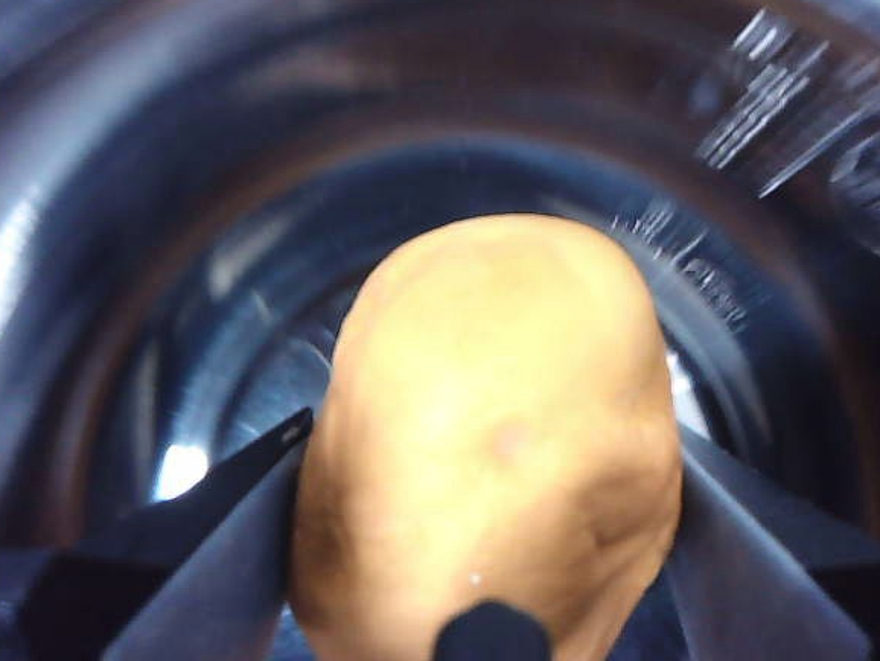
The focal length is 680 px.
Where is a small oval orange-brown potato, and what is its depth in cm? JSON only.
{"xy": [491, 459], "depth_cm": 8.3}
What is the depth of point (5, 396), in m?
0.13
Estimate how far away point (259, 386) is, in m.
0.17
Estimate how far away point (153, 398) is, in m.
0.16
